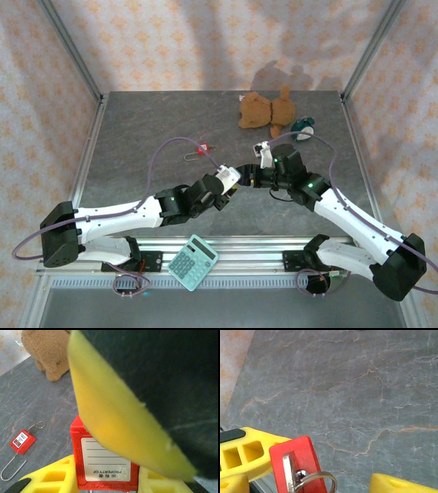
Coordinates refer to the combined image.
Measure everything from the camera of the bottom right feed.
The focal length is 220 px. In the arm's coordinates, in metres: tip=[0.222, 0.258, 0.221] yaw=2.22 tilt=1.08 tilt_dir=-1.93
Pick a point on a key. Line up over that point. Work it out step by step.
Key: pixel (288, 475)
Spot straight below the gripper: (309, 484)
Offset right in the image ≈ 0.001 m
Offset up in the image ≈ 0.003 m
Image right, in the arm's axes = (cos(yaw), sin(yaw)) = (cos(2.22), sin(2.22)) = (-0.605, 0.797)
Image up, in the arm's axes = (-sin(yaw), cos(yaw)) = (-0.797, -0.605)
Move = offset right × image right + offset up × image up = 0.001 × (-0.605, 0.797) + 0.003 × (-0.797, -0.605) = (-0.003, -0.001) m
New position = tip + move = (0.222, 0.258) + (-0.003, -0.001) = (0.219, 0.257) m
Distance to move = √((-0.003)² + (-0.001)²) = 0.003 m
Already lined up (within 0.02 m)? 0.003 < 0.02, so yes
